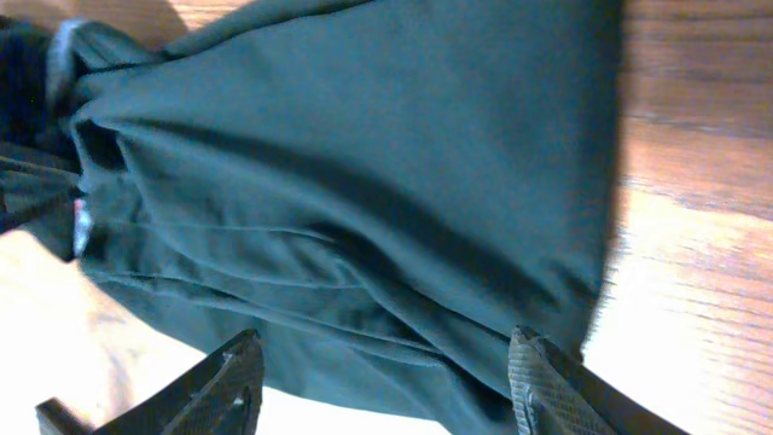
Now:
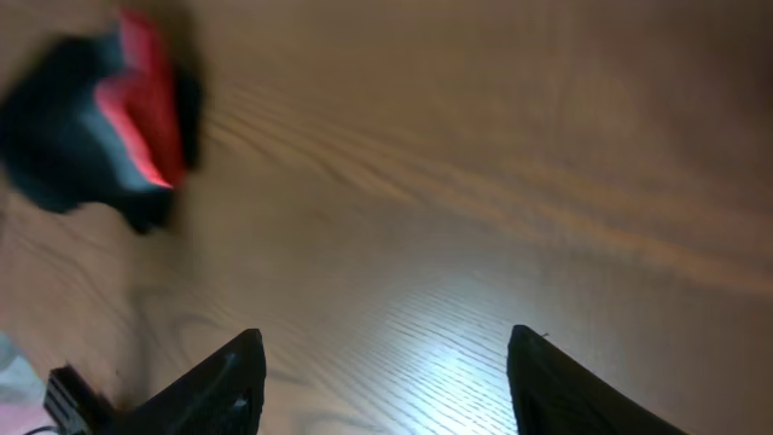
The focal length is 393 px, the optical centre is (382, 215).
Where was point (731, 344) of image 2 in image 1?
out of view
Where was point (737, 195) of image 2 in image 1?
out of view
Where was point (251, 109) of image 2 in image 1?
hidden
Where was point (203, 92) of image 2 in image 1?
hidden
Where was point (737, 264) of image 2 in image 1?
out of view
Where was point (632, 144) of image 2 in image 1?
[731, 55]
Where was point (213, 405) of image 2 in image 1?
on the gripper
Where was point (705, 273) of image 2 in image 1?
out of view
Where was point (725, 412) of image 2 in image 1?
out of view
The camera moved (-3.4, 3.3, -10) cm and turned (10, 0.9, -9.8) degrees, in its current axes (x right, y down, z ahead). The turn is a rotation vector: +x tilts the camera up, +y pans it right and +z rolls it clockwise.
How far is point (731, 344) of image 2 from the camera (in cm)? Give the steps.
Match in image 1: out of view, so can't triangulate
Depth ~ 20.5 cm
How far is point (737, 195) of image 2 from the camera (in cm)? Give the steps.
Match in image 1: out of view, so can't triangulate
Depth ~ 20.6 cm
